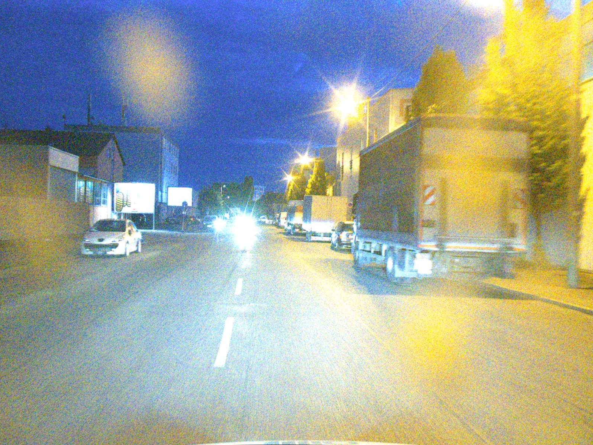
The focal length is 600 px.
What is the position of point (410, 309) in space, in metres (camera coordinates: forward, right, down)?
(10.61, 2.00, 1.46)

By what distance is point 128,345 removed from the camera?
707cm

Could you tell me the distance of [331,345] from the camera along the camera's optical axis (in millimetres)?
7236

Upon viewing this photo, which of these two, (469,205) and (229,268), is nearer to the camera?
(469,205)

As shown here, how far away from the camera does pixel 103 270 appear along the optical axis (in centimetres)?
1774

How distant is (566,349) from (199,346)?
14.6ft

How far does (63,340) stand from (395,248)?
33.6 ft

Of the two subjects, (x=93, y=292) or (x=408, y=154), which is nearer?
(x=93, y=292)

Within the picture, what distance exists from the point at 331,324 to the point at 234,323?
1.42 metres

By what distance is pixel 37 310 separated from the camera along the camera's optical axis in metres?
9.76

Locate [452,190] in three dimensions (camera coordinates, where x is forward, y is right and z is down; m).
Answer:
(13.63, 3.52, -0.70)

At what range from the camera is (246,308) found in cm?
1029

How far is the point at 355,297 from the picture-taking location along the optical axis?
475 inches

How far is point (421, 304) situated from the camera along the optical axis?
11.3m

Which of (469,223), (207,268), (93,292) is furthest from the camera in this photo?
(207,268)

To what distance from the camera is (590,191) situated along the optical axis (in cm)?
1887

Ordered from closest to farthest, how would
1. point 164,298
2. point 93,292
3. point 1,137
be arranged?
point 164,298, point 93,292, point 1,137

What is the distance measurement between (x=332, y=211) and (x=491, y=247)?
29.4 metres

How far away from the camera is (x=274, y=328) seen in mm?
8334

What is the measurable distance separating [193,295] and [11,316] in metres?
3.51

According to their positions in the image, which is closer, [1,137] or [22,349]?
[22,349]

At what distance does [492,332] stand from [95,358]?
210 inches

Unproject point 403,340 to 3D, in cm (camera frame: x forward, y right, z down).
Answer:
(768, 136, 144)
